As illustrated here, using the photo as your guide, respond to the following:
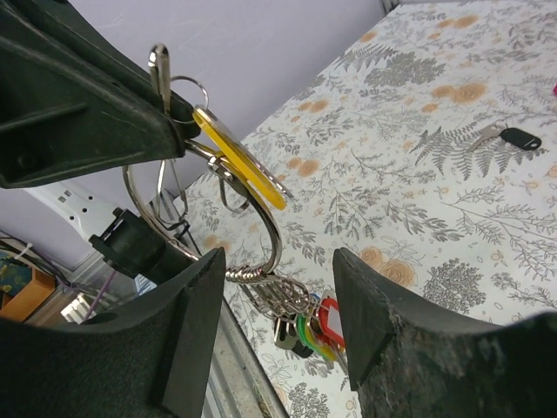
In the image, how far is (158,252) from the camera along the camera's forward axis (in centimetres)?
50.1

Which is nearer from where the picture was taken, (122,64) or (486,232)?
(122,64)

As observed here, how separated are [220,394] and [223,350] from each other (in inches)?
2.10

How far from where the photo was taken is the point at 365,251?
417 millimetres

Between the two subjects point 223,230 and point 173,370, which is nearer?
point 173,370

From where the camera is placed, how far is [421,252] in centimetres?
37.9

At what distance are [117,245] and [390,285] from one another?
17.10 inches

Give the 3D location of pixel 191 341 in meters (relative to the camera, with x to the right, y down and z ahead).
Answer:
(-0.024, 0.035, 0.091)

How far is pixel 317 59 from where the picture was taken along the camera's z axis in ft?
2.755

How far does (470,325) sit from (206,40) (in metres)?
0.770

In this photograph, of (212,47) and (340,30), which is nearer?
(212,47)

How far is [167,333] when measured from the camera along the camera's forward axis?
74mm

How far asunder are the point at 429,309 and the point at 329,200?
42.5cm

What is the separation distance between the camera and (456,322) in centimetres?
7.1

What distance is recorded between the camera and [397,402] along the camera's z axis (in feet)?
0.230

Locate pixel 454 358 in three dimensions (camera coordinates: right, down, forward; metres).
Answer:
(0.024, 0.020, 0.047)

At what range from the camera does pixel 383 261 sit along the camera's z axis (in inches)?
15.60
